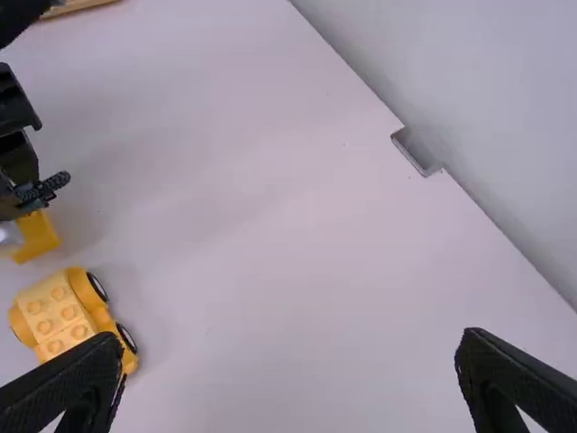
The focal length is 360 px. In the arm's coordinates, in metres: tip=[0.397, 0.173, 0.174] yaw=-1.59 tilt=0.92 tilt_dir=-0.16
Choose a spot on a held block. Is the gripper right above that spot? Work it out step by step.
Held block: pixel (39, 236)
Spot straight below the gripper: (247, 379)
Error right in the image ≈ -0.171 m
Error up in the image ≈ 0.102 m
Image right, in the arm's axes = (cos(yaw), sin(yaw)) = (cos(-1.59), sin(-1.59)) = (-0.019, -1.000)
Image up, in the arm's axes = (-sin(yaw), cos(yaw)) = (1.000, -0.019)
Move = error right × image right + error up × image up = -0.171 × (-0.019, -1.000) + 0.102 × (1.000, -0.019) = (0.105, 0.169) m
Target = tip + move = (0.397, 0.173) + (0.105, 0.169) = (0.502, 0.342) m
Distance to move = √(0.105² + 0.169²) = 0.199 m
Lined up (within 0.02 m)? 0.199 ≥ 0.02, so no
